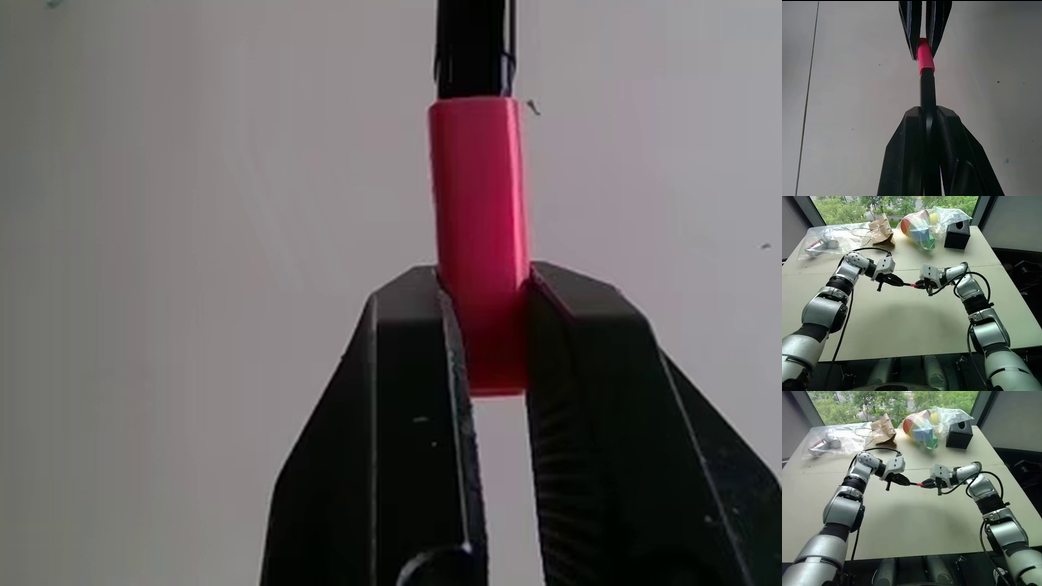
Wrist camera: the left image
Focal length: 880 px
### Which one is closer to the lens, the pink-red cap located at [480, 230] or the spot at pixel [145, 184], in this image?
the pink-red cap located at [480, 230]

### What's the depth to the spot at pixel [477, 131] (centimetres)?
9.7 cm

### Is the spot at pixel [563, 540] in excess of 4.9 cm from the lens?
yes

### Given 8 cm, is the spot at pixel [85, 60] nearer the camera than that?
no

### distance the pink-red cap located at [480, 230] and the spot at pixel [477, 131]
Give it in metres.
0.011 m

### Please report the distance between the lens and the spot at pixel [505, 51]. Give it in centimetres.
10.0 cm

